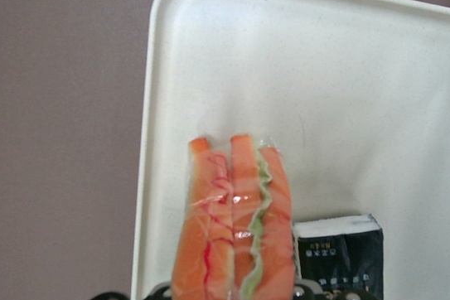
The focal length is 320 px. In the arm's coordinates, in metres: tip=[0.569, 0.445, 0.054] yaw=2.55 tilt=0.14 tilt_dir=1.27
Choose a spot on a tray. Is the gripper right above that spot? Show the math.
Tray: at (388, 99)
Going straight down, the gripper lands at: (245, 212)
Offset right in the image: about 0.090 m
Offset up in the image: about 0.072 m
Image right, in the arm's axes = (cos(yaw), sin(yaw)) = (cos(2.55), sin(2.55)) = (-0.830, 0.558)
Image up, in the arm's axes = (-sin(yaw), cos(yaw)) = (-0.558, -0.830)
Move = offset right * image right + offset up * image up = 0.090 * (-0.830, 0.558) + 0.072 * (-0.558, -0.830) = (-0.115, -0.010) m
Goal = tip + move = (0.569, 0.445) + (-0.115, -0.010) = (0.454, 0.435) m
Distance to move = sqrt((-0.115)^2 + (-0.010)^2) = 0.115 m
Lined up (within 0.02 m)? 0.115 >= 0.02, so no
